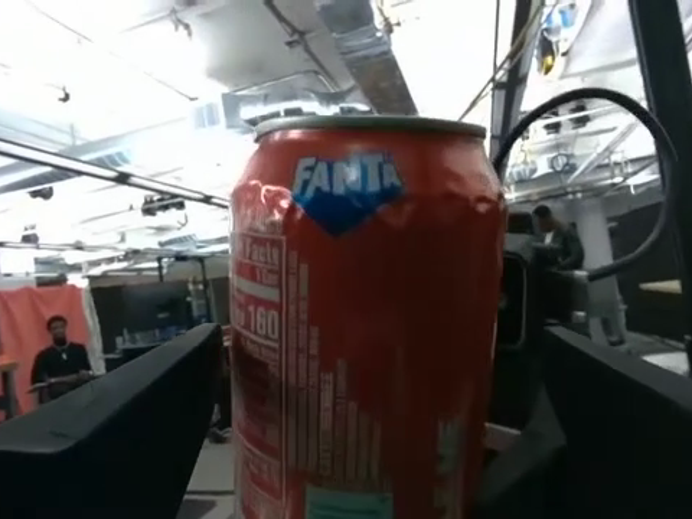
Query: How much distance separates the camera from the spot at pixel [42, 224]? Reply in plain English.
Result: The spot at pixel [42, 224] has a depth from the camera of 457.2 cm.
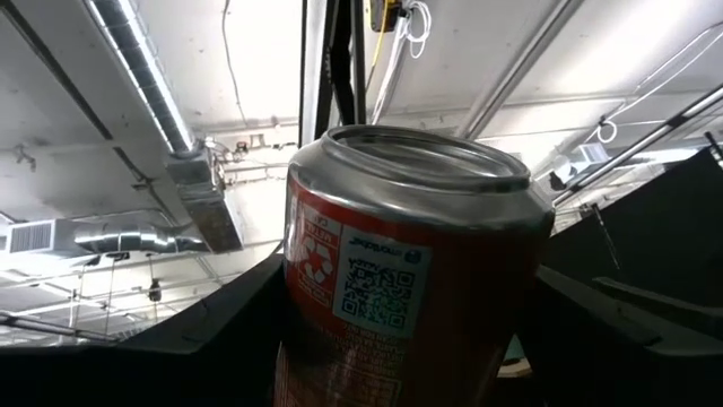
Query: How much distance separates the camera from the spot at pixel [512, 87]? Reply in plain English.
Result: The spot at pixel [512, 87] has a depth from the camera of 278.2 cm.
